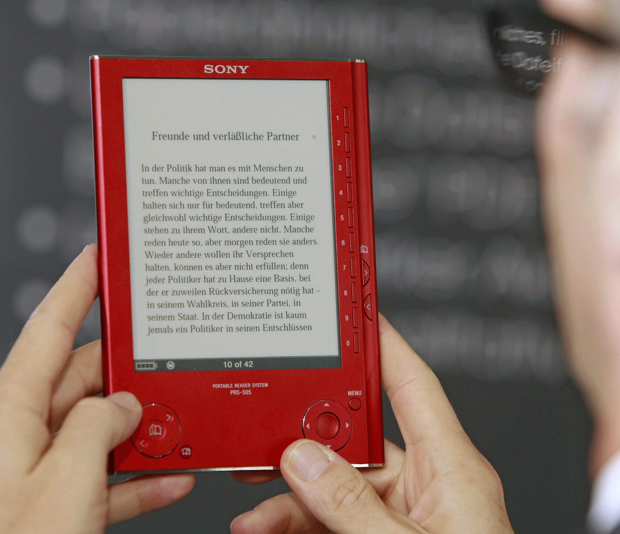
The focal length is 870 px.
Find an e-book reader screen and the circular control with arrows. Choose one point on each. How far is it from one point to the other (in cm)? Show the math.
E-book reader screen: at (232, 224), depth ≈ 36.8 cm
Circular control with arrows: at (328, 424), depth ≈ 36.5 cm
Offset in the image plane ≈ 9.3 cm
Depth offset = 36.8 − 36.5 = 0.3 cm
Straight-line distance = √(offset in the image plane² + depth offset²) = √(9.3² + 0.3²) = 9.3 cm
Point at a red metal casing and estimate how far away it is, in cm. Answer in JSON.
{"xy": [289, 388], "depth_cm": 36.6}
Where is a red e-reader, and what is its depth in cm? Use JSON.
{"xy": [236, 257], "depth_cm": 36.7}
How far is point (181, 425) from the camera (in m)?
0.36
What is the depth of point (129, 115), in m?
0.37
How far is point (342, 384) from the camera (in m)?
0.37
